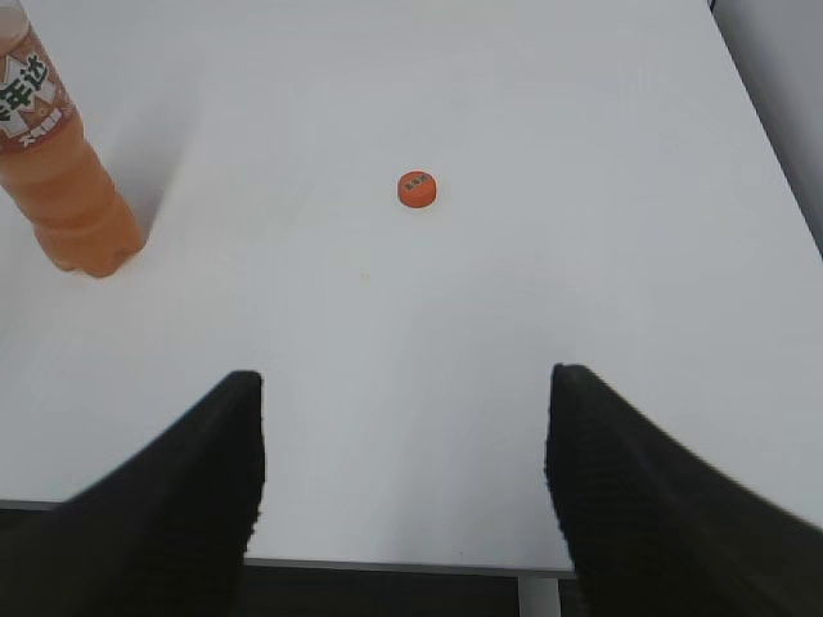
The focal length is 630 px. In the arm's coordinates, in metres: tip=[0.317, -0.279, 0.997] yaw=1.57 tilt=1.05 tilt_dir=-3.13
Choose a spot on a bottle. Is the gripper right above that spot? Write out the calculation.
Bottle: at (86, 230)
Going straight down, the gripper lands at: (412, 615)
Error right in the picture ≈ -0.197 m
Error up in the picture ≈ 0.211 m
Picture right, in the arm's axes = (cos(yaw), sin(yaw)) = (cos(1.57), sin(1.57)) = (0.001, 1.000)
Picture up, in the arm's axes = (-sin(yaw), cos(yaw)) = (-1.000, 0.001)
Move = error right × picture right + error up × picture up = -0.197 × (0.001, 1.000) + 0.211 × (-1.000, 0.001) = (-0.211, -0.197) m
New position = tip + move = (0.317, -0.279) + (-0.211, -0.197) = (0.106, -0.476) m
Distance to move = √((-0.211)² + (-0.197)²) = 0.289 m
Lined up (within 0.02 m)? 0.289 ≥ 0.02, so no
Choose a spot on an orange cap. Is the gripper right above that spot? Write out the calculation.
Orange cap: at (416, 187)
Going straight down, the gripper lands at: (412, 615)
Error right in the picture ≈ 0.008 m
Error up in the picture ≈ 0.276 m
Picture right, in the arm's axes = (cos(yaw), sin(yaw)) = (cos(1.57), sin(1.57)) = (0.001, 1.000)
Picture up, in the arm's axes = (-sin(yaw), cos(yaw)) = (-1.000, 0.001)
Move = error right × picture right + error up × picture up = 0.008 × (0.001, 1.000) + 0.276 × (-1.000, 0.001) = (-0.276, 0.008) m
New position = tip + move = (0.317, -0.279) + (-0.276, 0.008) = (0.041, -0.271) m
Distance to move = √((-0.276)² + 0.008²) = 0.276 m
Lined up (within 0.02 m)? 0.276 ≥ 0.02, so no
